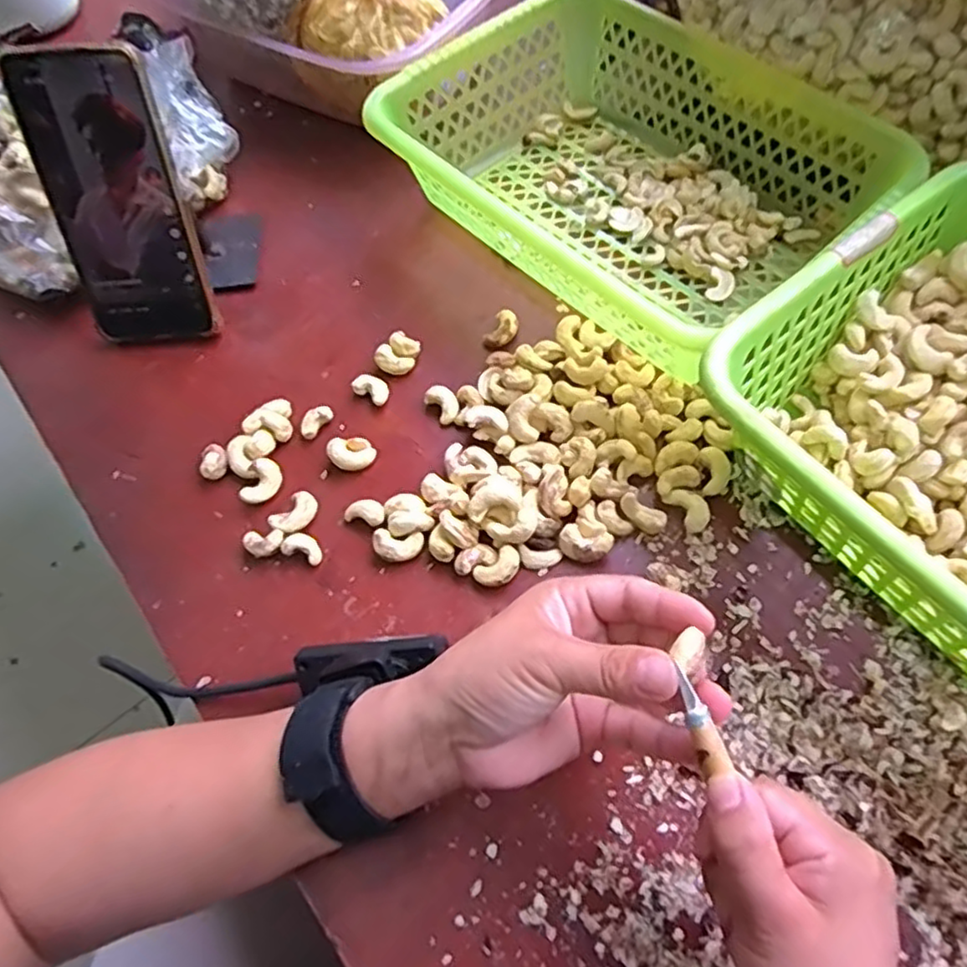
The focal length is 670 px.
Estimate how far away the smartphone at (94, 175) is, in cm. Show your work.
Opposite edges: (64, 44), (161, 341)
Physical span parallel to the image plane ≈ 19.2 cm
Apparent span = √((161 − 64)² + (341 − 44)²) = 312 px
Distance from the camera = focal length × physical span / apparent span = 670 × 19.2 / 312 = 41.2 cm
